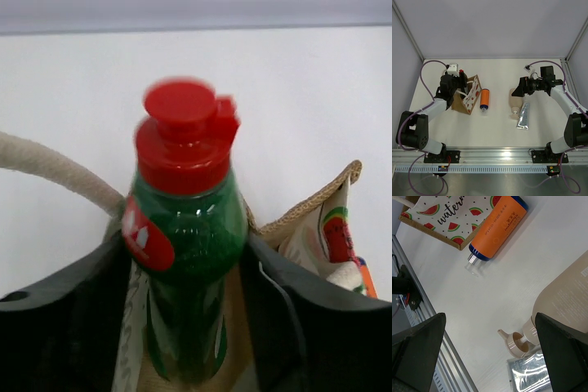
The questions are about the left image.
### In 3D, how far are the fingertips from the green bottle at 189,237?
1.7in

